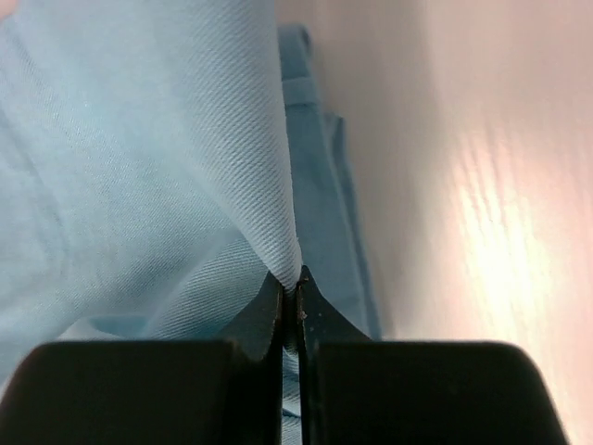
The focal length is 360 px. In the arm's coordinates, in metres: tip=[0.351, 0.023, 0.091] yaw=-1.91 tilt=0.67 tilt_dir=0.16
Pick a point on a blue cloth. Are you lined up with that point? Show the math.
Blue cloth: pixel (268, 214)
Spot straight below the gripper: (331, 228)
Gap right in the picture: about -0.001 m
Gap up in the picture: about 0.029 m
Picture right, in the arm's axes = (cos(yaw), sin(yaw)) = (cos(-1.91), sin(-1.91)) = (-0.333, -0.943)
Picture up, in the arm's axes = (-sin(yaw), cos(yaw)) = (0.943, -0.333)
Move = gap right * picture right + gap up * picture up = -0.001 * (-0.333, -0.943) + 0.029 * (0.943, -0.333) = (0.028, -0.009) m
New position = tip + move = (0.351, 0.023) + (0.028, -0.009) = (0.379, 0.014) m
Length of the move = sqrt(0.028^2 + (-0.009)^2) = 0.029 m
Lined up (within 0.02 m)? 0.029 >= 0.02, so no
